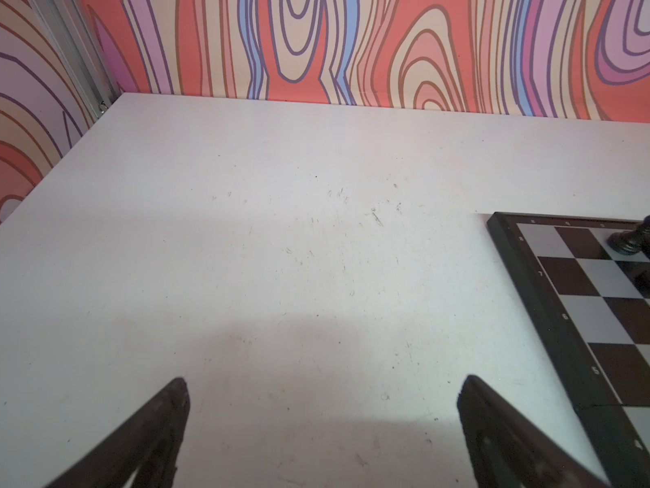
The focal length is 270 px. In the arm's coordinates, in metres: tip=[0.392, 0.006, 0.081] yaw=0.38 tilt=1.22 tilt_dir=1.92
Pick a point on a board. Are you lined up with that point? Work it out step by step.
Board: at (624, 336)
Going straight down, the gripper lands at: (307, 439)
Error right in the picture ≈ 0.201 m
Error up in the picture ≈ 0.049 m
Picture right, in the arm's axes = (cos(yaw), sin(yaw)) = (cos(0.38), sin(0.38)) = (0.929, 0.371)
Picture up, in the arm's axes = (-sin(yaw), cos(yaw)) = (-0.371, 0.929)
Move = error right × picture right + error up × picture up = 0.201 × (0.929, 0.371) + 0.049 × (-0.371, 0.929) = (0.169, 0.120) m
Target = tip + move = (0.392, 0.006) + (0.169, 0.120) = (0.561, 0.126) m
Distance to move = √(0.169² + 0.120²) = 0.207 m
Lined up (within 0.02 m)? 0.207 ≥ 0.02, so no
